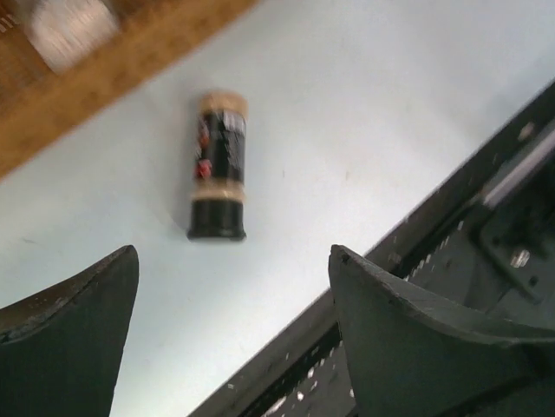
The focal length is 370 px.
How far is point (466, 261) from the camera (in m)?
0.293
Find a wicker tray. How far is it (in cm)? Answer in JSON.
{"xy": [34, 113], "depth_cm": 23.8}
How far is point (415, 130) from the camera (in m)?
0.314
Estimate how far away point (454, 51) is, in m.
0.332
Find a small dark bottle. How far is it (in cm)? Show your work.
Location: (218, 197)
Edge pixels: (216, 237), (219, 92)
Span in the image = √((219 - 216)² + (237 - 92)²) = 145 px
Actual span ≈ 10.3 cm
Depth = focal length · actual span / span in the image = 370 · 10.3 / 145 = 26.3 cm
